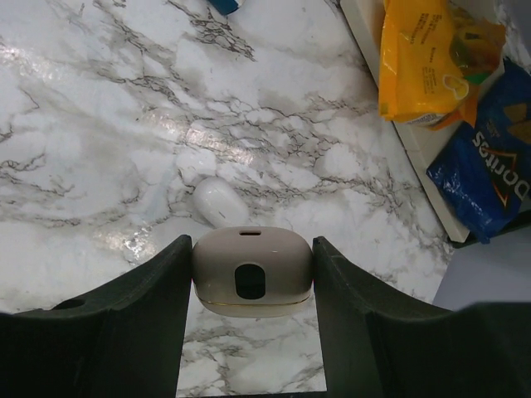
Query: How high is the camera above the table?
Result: It's 0.305 m up.
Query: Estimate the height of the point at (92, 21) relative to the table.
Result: Its height is 0.000 m.
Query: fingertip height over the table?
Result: The drop is 0.185 m.
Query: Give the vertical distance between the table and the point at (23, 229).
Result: Its height is 0.000 m.
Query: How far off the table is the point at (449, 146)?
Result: It's 0.031 m up.
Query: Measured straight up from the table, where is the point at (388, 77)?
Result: Its height is 0.063 m.
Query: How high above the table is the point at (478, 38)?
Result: Its height is 0.094 m.
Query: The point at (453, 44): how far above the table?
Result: Its height is 0.090 m.
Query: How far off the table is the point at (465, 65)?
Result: It's 0.099 m up.
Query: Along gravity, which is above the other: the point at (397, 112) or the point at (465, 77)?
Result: The point at (465, 77) is higher.
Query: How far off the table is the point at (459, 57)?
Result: Its height is 0.094 m.
